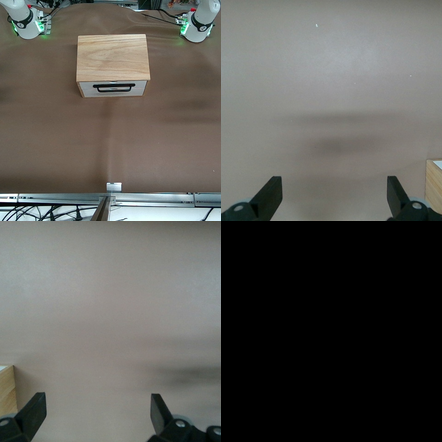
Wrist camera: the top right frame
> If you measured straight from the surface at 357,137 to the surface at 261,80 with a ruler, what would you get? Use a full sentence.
The segment joining the surface at 357,137 and the surface at 261,80 has a length of 32.9 centimeters.
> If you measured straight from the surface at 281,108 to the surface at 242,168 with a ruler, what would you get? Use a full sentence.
The segment joining the surface at 281,108 and the surface at 242,168 has a length of 23.7 centimeters.
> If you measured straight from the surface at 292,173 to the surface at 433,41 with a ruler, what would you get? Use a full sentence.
The segment joining the surface at 292,173 and the surface at 433,41 has a length of 57.9 centimeters.
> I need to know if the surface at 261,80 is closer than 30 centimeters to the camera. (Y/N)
N
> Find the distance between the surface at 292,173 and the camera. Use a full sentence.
The camera sees the surface at 292,173 at a depth of 57.9 centimeters.
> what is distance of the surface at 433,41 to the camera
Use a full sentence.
The surface at 433,41 has a depth from the camera of 48.1 centimeters.
